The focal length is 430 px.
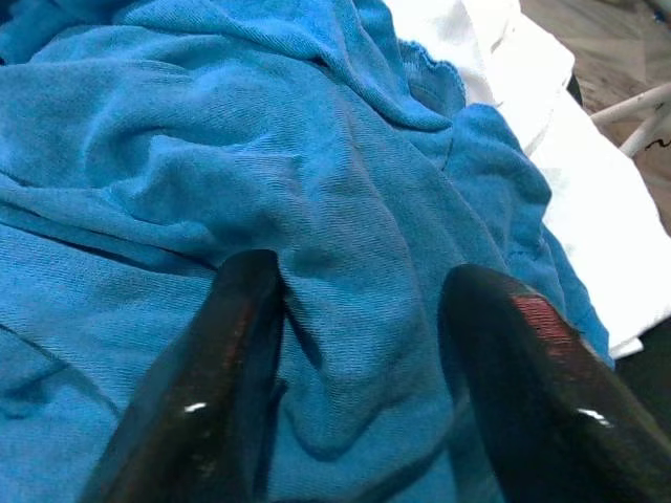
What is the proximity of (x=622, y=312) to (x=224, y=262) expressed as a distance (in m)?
0.155

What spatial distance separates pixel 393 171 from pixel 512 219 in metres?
0.056

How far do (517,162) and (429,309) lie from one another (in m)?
0.071

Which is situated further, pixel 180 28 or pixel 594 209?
pixel 594 209

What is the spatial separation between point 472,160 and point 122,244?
0.106 m

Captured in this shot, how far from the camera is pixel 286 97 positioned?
0.112 m

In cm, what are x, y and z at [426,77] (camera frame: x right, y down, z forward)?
(3.2, -6.4, 15.6)

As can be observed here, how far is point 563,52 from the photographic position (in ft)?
0.715

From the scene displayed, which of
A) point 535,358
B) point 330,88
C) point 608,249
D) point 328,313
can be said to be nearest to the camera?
point 535,358

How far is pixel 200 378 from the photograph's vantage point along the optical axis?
6.0 cm

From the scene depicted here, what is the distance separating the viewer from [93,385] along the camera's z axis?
9.0cm

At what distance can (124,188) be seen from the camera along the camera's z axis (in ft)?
0.329

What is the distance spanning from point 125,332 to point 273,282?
0.113 feet

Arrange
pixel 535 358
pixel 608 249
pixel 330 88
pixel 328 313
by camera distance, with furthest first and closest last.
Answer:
pixel 608 249, pixel 330 88, pixel 328 313, pixel 535 358

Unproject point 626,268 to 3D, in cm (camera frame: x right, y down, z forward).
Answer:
(11.7, 0.6, 17.2)

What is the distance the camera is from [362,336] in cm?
8.5

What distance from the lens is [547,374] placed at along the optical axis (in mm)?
61

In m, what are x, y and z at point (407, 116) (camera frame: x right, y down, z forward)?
(0.021, -0.042, 0.132)

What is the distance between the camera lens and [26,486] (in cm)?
8.1

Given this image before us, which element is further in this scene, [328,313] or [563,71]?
[563,71]

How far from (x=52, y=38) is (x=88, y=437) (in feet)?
0.391

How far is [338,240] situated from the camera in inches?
3.51

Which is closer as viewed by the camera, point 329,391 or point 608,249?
point 329,391
